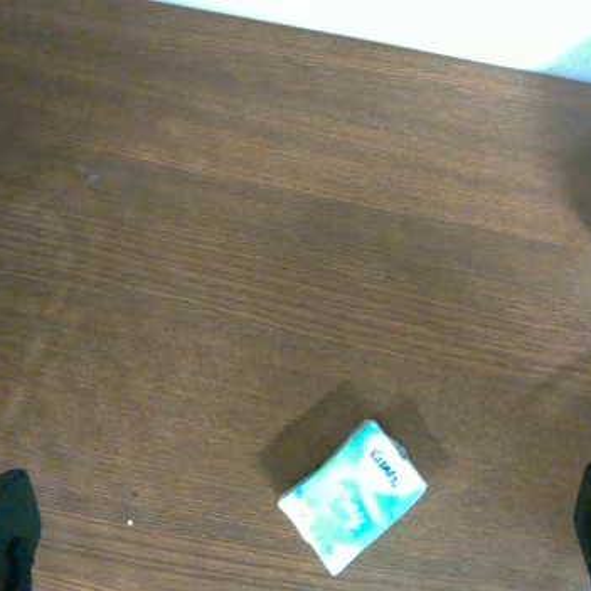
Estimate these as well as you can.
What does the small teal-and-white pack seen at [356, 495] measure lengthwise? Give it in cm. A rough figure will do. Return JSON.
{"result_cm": 8}
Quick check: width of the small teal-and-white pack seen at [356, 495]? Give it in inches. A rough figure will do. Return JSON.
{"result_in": 2}
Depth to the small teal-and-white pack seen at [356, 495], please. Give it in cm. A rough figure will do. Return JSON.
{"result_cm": 32}
